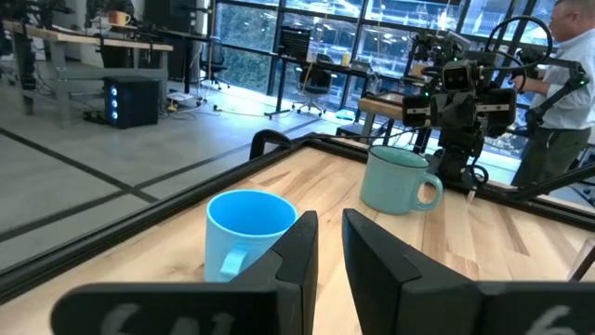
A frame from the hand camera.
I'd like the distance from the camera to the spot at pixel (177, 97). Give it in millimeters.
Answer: 4194 mm
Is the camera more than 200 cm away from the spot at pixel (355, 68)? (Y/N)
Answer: Y
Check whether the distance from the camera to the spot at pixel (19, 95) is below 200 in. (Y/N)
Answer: Y
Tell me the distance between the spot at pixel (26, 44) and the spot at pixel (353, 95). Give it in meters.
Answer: 3.901 m
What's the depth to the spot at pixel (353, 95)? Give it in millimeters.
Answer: 4616 mm
